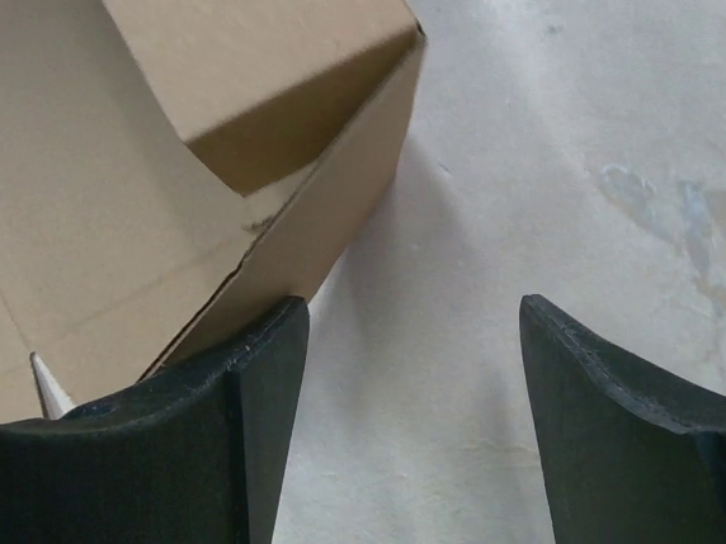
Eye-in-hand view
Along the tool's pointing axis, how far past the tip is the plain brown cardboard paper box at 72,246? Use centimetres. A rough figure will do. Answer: around 4 centimetres
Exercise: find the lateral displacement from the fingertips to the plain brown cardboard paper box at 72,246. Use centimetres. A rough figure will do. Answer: left by 12 centimetres
